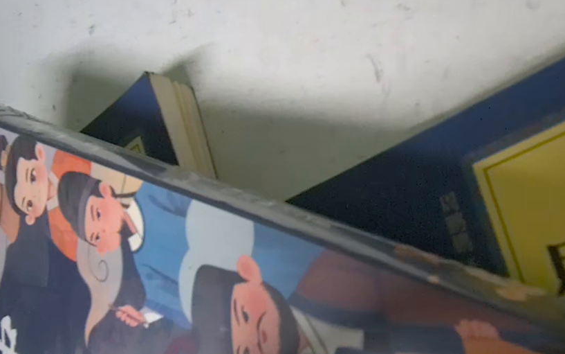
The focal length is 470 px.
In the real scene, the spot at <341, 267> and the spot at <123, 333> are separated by 2.8 inches, point to point.
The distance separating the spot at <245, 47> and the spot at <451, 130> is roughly 3.2 inches.
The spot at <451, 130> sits 4.4 inches from the camera.
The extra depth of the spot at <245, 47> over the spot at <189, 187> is 1.6 inches.
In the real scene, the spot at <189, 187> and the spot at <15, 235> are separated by 3.1 inches, point to point.
